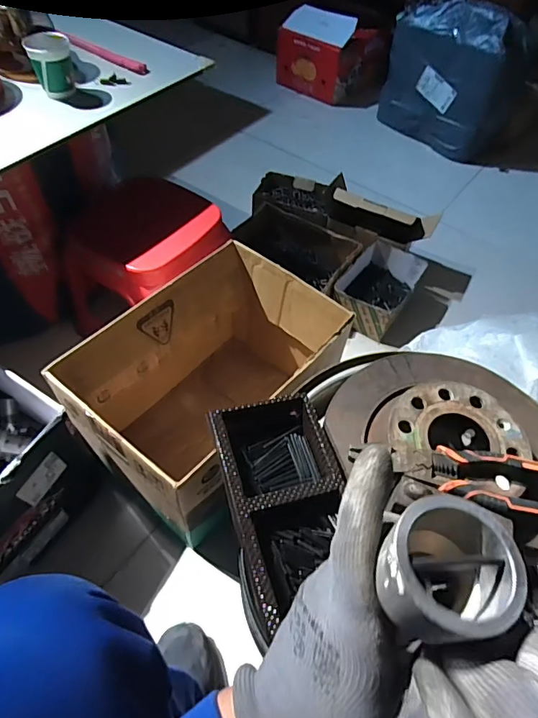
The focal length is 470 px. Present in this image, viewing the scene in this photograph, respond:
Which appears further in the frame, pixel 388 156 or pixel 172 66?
pixel 388 156

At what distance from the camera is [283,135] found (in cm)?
149.1

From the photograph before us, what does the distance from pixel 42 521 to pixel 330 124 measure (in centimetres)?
140.6

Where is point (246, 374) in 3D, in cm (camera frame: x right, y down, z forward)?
(-4.7, 3.2, 96.9)

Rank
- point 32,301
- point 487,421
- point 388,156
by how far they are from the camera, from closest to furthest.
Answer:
point 487,421
point 32,301
point 388,156

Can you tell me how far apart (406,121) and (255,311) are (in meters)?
1.010

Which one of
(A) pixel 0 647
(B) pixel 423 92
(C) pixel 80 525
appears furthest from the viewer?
(B) pixel 423 92

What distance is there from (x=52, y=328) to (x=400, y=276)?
2.574 feet

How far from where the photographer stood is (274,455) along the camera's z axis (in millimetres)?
507

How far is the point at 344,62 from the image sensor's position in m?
1.482

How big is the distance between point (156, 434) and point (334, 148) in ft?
3.814

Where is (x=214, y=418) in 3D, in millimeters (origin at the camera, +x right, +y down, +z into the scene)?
(-57, 62, 485)

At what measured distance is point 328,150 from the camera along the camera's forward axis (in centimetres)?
154.3

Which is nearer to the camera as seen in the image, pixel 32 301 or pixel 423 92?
pixel 32 301

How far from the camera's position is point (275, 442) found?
20.38 inches

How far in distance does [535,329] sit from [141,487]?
70.6cm

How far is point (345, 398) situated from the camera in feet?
1.804

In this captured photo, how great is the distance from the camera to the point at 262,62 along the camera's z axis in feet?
5.189

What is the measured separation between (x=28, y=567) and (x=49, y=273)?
0.512 metres

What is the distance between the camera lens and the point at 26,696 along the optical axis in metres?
0.261

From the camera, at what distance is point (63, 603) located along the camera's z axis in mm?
302

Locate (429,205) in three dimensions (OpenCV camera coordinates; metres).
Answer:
(0.548, -0.526, 1.594)

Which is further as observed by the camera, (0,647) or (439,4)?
(439,4)
